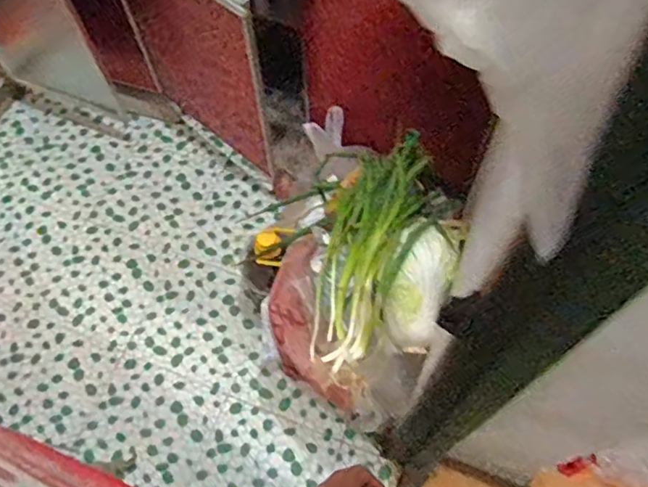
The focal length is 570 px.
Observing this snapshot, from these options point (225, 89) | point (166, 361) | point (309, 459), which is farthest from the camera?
point (225, 89)

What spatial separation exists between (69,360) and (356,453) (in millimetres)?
775

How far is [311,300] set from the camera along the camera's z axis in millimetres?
1038

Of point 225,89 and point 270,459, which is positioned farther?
point 225,89

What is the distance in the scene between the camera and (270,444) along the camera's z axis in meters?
1.356

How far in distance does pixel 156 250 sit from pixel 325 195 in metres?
0.595

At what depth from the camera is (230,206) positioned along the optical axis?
1622 mm

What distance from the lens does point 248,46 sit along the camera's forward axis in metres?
1.474

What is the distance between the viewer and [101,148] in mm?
1712

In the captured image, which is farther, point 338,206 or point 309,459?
point 309,459

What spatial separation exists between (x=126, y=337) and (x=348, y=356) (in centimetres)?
80.0

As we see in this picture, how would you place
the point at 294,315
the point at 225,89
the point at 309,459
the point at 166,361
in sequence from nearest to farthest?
the point at 294,315 → the point at 309,459 → the point at 166,361 → the point at 225,89

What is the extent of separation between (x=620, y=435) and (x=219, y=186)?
1.190 meters

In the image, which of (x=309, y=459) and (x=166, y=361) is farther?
(x=166, y=361)

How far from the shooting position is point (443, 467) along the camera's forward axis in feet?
4.441

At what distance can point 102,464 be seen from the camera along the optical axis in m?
1.357

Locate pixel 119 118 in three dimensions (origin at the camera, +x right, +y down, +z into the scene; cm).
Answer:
(-63.9, -38.8, 175.7)

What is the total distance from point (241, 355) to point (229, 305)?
146 mm

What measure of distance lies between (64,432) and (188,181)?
73.4 cm

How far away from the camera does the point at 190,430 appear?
1.405 meters

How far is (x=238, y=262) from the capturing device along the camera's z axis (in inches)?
59.71

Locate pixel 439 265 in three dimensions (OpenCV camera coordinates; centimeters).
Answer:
(19.7, 3.7, 98.9)

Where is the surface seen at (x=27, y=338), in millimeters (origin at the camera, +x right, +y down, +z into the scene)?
(-791, 253, 1514)
